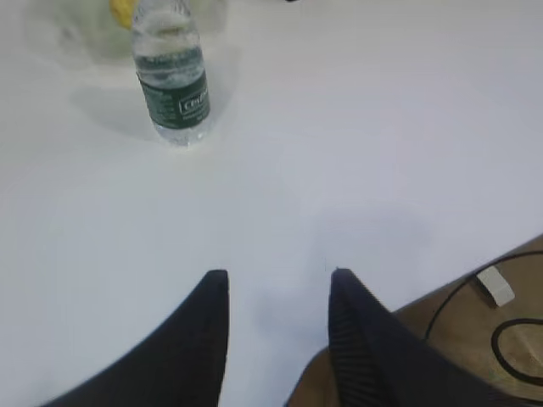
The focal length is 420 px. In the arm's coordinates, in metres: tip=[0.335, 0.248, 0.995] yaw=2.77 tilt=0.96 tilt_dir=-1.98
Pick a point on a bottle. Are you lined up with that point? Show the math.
Bottle: at (168, 58)
Spot straight below the gripper: (259, 403)
Error right in the image ≈ -0.083 m
Error up in the image ≈ 0.239 m
Image right, in the arm's axes = (cos(yaw), sin(yaw)) = (cos(2.77), sin(2.77)) = (-0.932, 0.363)
Image up, in the arm's axes = (-sin(yaw), cos(yaw)) = (-0.363, -0.932)
Move = error right × image right + error up × image up = -0.083 × (-0.932, 0.363) + 0.239 × (-0.363, -0.932) = (-0.009, -0.253) m
Goal = tip + move = (0.335, 0.248) + (-0.009, -0.253) = (0.326, -0.005) m
Distance to move = √((-0.009)² + (-0.253)²) = 0.253 m
Lined up (within 0.02 m)? 0.253 ≥ 0.02, so no
